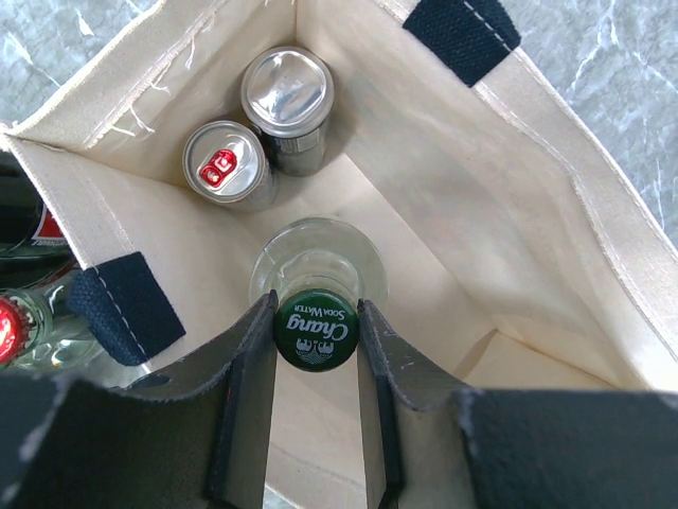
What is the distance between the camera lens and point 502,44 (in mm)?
148

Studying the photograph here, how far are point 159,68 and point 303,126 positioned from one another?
4.10 inches

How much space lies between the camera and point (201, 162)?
0.261 metres

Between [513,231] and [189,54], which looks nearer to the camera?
[189,54]

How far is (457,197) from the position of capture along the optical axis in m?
0.293

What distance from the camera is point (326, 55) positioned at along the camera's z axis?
246mm

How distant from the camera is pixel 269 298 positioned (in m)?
0.138

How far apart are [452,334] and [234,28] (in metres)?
0.336

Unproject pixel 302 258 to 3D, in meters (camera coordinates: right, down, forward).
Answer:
(-0.014, 0.000, 0.166)

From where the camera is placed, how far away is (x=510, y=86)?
0.160 m

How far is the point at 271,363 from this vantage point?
0.086 meters

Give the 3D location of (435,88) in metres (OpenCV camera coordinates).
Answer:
(0.046, -0.078, 0.191)

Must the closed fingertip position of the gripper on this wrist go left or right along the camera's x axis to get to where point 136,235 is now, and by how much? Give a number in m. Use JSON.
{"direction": "left", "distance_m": 0.076}

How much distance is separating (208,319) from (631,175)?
0.448m

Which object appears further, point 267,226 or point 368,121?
point 267,226

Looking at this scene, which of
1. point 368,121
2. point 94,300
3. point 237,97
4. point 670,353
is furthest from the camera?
point 368,121

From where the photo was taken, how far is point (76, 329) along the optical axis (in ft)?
0.656

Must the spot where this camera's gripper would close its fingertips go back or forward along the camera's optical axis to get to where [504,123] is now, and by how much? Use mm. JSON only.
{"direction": "forward", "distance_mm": 29}

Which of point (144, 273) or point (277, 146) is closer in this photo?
point (144, 273)

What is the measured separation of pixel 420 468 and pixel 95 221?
154 mm

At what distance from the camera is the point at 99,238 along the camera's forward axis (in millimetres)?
147

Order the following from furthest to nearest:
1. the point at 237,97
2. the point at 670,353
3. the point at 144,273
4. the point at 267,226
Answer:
the point at 267,226 > the point at 237,97 > the point at 670,353 > the point at 144,273

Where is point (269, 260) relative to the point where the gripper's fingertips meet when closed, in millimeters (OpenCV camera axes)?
(-22, -16, 21)

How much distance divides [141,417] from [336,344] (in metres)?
0.068

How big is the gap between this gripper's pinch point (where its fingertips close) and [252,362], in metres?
0.064

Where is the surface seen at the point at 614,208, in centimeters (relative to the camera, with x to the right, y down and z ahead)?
(11.4, -2.0, 16.9)

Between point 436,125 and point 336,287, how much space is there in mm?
131
